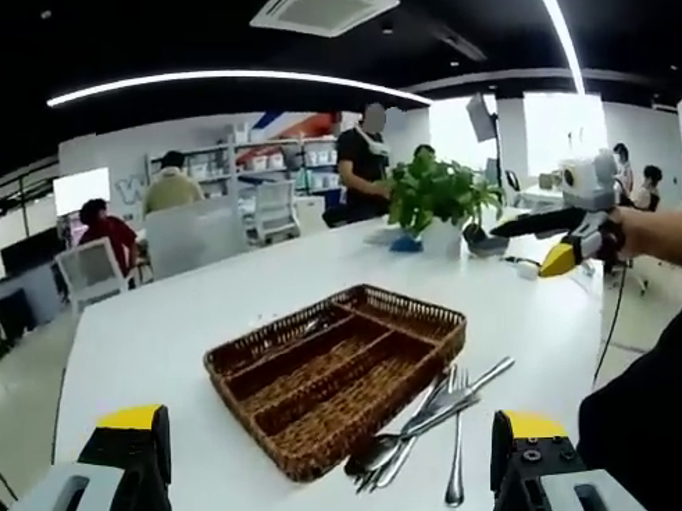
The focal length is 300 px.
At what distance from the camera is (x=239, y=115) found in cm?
420.8

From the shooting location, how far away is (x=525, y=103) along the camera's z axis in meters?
3.65

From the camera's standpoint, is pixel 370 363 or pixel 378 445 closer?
pixel 378 445

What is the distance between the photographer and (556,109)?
3.23 meters

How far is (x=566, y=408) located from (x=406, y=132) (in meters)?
5.96

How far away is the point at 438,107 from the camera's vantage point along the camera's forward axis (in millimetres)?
4795

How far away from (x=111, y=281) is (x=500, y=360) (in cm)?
200.0

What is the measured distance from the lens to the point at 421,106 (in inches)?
199.65

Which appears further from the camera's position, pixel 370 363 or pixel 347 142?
pixel 347 142

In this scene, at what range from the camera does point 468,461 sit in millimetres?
236

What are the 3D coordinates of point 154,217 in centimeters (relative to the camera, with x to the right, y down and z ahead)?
(-81.0, -17.6, 109.3)

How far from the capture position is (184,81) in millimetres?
2941

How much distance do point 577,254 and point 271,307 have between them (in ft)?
1.97

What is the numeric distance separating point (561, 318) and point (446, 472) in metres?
0.41

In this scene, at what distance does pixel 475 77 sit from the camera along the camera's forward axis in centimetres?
372.7

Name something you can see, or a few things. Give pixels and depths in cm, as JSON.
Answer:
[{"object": "brown wicker tray", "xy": [336, 372], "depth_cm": 36.3}, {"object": "potted green plant", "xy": [429, 195], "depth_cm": 80.5}, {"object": "white table", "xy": [152, 368], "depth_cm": 43.3}]

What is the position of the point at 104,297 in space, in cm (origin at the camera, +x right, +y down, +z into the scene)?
(-150.3, 25.1, 141.3)
